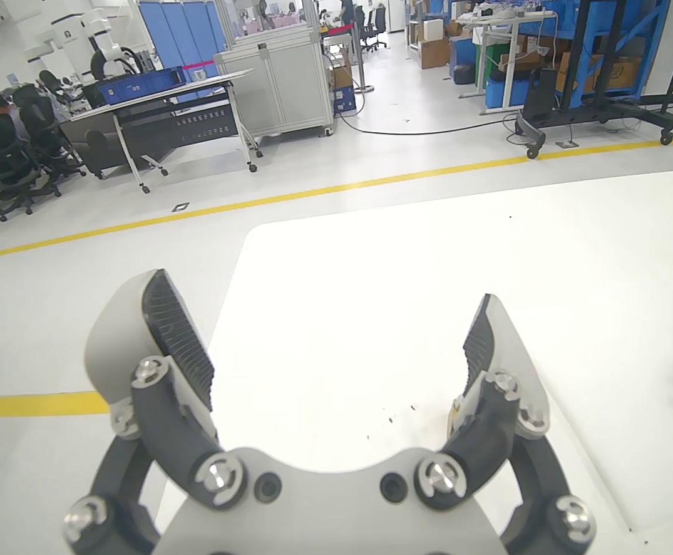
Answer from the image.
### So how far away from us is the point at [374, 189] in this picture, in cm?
218.8 centimetres

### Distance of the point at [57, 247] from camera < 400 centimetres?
Yes

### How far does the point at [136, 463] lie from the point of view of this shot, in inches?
2.9 inches

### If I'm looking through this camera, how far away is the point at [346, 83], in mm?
3829 millimetres

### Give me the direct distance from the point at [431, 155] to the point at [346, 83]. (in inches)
83.4 inches

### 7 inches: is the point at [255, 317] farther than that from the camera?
Yes

